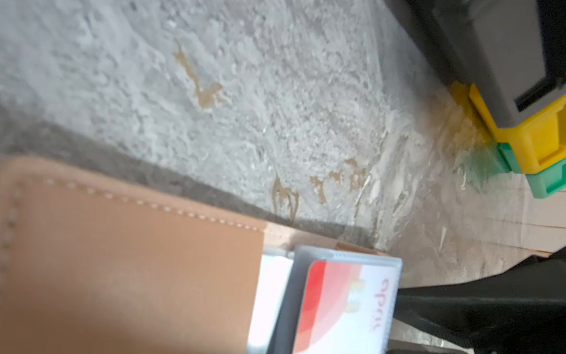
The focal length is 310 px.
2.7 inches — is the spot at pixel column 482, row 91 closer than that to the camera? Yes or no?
No
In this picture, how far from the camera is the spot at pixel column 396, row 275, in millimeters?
Around 133 millimeters
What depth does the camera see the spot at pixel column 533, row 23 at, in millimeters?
Around 141 millimeters
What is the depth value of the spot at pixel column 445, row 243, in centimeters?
Around 23.1 centimeters
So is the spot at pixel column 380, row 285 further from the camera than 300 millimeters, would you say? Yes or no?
No
